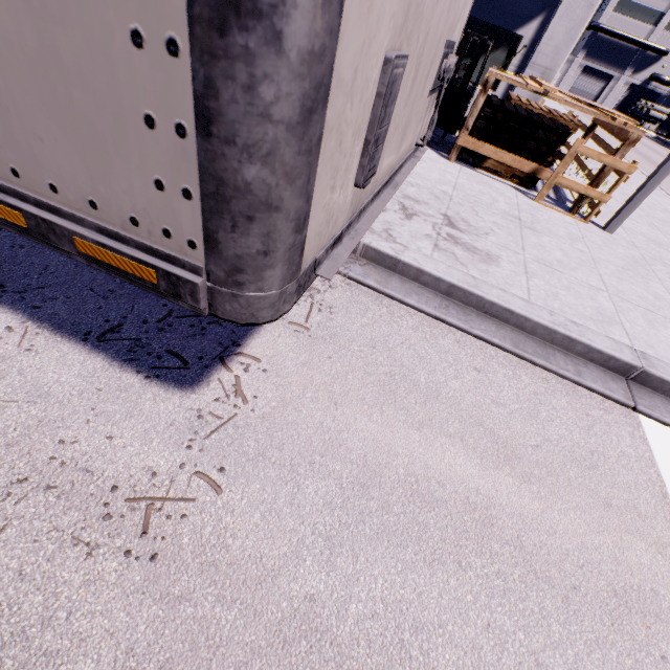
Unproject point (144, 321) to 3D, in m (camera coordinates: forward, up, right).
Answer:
(2.59, 0.10, -1.47)

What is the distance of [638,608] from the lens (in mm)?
2107

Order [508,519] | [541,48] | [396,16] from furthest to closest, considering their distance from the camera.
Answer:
[541,48] → [508,519] → [396,16]

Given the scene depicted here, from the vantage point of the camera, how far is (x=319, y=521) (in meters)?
1.96

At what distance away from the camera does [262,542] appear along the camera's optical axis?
181 cm

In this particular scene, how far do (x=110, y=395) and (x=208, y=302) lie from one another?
172cm

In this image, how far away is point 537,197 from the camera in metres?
6.82

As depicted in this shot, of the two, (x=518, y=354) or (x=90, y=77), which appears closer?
(x=90, y=77)

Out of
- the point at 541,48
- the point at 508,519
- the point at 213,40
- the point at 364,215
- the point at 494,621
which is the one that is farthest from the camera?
the point at 541,48

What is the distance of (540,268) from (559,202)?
3.97 m

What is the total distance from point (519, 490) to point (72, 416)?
303cm

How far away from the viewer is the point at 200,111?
59 cm

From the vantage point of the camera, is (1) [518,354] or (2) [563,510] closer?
(2) [563,510]

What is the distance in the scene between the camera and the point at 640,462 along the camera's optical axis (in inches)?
118

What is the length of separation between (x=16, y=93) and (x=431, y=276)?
11.6 feet

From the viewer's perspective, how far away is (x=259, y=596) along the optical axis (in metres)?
1.66

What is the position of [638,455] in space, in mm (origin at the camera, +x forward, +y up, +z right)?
(3033, -1095, 2744)

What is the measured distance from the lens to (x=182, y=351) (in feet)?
8.21

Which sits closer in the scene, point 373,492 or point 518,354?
point 373,492

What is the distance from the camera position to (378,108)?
0.97m

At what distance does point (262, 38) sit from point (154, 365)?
2.29 meters

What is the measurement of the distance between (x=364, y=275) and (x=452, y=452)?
6.64ft

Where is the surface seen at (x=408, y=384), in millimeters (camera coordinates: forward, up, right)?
(2881, -428, 635)
